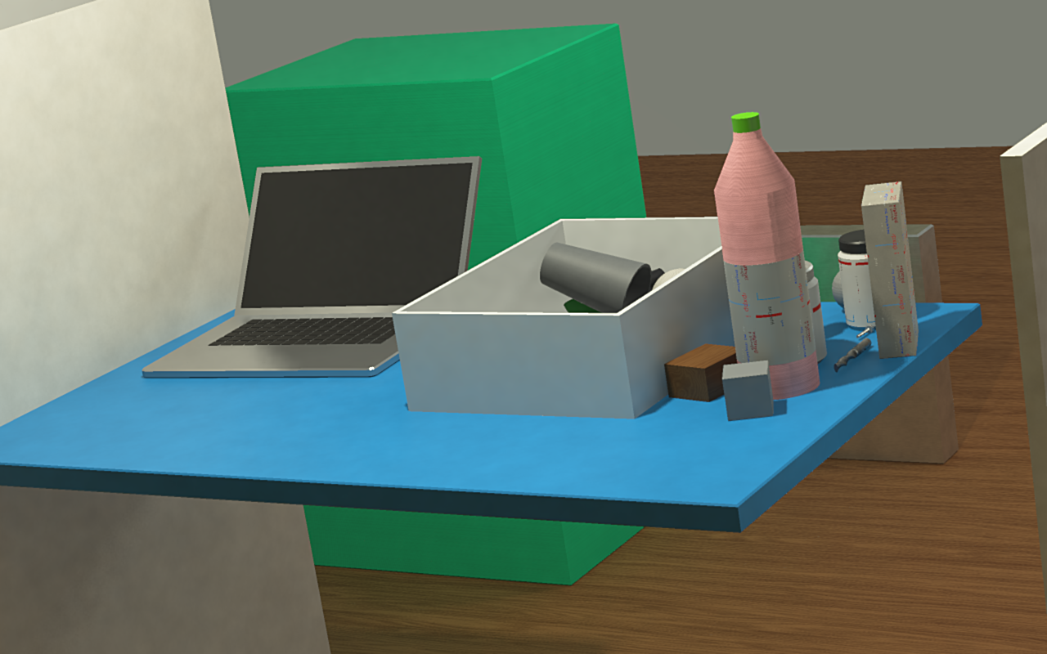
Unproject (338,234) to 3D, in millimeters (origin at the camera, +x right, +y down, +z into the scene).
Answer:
(-251, -126, 3371)

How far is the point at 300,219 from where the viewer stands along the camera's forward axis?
340.6cm

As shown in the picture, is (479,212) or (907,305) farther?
(479,212)

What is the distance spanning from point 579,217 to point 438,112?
36.3 cm

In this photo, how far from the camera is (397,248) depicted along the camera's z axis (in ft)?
10.90

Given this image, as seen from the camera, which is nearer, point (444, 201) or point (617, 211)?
point (444, 201)

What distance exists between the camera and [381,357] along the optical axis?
3.09 metres

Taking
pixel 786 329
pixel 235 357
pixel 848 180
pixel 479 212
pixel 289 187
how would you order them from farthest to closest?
pixel 848 180, pixel 479 212, pixel 289 187, pixel 235 357, pixel 786 329

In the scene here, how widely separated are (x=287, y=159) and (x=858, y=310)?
1.95 metres

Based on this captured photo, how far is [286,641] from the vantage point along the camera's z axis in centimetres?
360.6

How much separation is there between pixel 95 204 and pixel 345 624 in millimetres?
1569

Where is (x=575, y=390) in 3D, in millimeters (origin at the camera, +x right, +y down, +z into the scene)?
(58, 71, 2771)

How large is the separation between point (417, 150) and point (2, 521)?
1.57 m

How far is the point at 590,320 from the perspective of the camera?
273.2 centimetres

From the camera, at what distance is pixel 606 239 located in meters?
3.16

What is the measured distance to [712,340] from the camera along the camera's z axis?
9.520 ft

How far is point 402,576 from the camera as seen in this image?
4.82 metres
